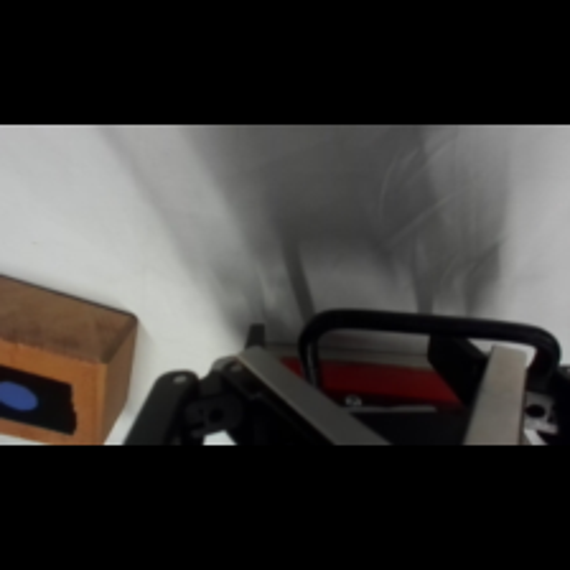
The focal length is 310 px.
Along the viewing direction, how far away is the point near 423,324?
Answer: Its depth is about 11.6 cm.
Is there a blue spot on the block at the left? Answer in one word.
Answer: Yes
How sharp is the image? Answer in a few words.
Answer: Somewhat blurry and soft
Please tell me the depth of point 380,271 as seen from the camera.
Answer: The camera is 15.8 cm from point 380,271.
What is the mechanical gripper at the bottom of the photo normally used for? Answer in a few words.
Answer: Grasping and holding objects
